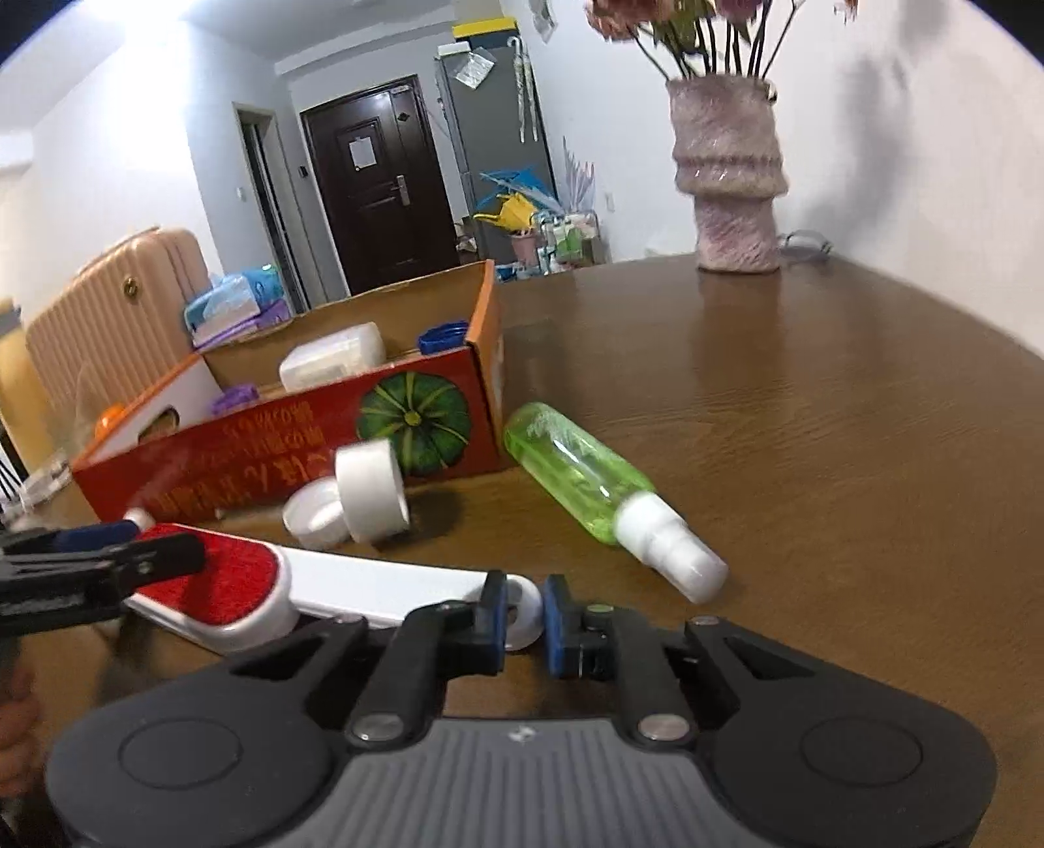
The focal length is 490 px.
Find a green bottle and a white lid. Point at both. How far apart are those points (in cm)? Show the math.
Green bottle: at (592, 481), depth ≈ 19.3 cm
White lid: at (650, 528), depth ≈ 16.5 cm
Difference in the image plane ≈ 2.3 cm
Depth difference = 19.3 − 16.5 = 2.8 cm
Distance = √(difference in the image plane² + depth difference²) = √(2.3² + 2.8²) = 3.6 cm
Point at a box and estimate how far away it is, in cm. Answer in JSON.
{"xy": [436, 404], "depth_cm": 23.0}
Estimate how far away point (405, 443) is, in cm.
24.1
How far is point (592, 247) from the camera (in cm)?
192.9
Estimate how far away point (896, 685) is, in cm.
11.3
